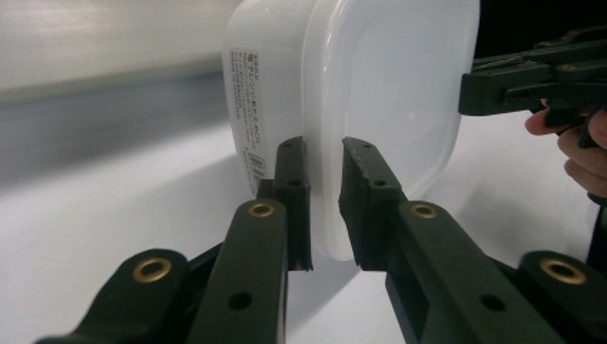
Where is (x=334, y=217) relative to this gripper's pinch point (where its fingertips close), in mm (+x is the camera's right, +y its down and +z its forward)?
(1, 14, 2)

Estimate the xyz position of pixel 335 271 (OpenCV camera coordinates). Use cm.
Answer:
(1.8, 5.7, 17.9)

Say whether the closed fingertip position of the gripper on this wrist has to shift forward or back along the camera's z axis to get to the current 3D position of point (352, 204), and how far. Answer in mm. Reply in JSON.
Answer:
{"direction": "back", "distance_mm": 22}

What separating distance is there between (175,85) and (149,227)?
10.0 cm

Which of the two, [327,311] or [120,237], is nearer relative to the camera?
[120,237]

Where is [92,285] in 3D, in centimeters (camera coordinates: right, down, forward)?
(-8.8, 4.7, 12.8)

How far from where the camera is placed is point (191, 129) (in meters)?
0.19

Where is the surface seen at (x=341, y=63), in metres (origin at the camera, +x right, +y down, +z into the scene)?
(0.012, -0.034, 0.098)

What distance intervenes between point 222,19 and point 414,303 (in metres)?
0.24

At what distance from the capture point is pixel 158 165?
16.9 cm

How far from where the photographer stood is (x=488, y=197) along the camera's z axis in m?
0.28

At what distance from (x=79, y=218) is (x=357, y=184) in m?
0.13

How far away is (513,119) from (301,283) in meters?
0.39

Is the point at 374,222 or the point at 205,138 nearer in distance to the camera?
the point at 374,222

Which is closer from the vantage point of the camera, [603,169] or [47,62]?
[47,62]

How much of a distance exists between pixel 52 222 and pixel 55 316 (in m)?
0.04

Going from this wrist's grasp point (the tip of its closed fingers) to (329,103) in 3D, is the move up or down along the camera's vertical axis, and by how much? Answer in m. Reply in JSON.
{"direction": "up", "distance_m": 0.024}

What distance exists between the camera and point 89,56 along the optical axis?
0.17m

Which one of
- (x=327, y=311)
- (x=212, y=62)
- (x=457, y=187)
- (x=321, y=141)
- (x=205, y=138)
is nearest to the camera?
(x=321, y=141)

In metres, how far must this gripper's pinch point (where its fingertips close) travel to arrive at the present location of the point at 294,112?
0.03

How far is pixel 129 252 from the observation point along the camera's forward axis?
0.460 ft

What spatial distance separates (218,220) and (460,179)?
0.22 metres

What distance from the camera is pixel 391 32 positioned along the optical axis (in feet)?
0.41

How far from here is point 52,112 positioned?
161mm

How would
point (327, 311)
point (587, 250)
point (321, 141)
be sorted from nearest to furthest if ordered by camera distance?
point (321, 141), point (327, 311), point (587, 250)

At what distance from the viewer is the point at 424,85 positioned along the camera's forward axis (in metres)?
0.16

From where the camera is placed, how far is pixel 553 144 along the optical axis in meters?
0.42
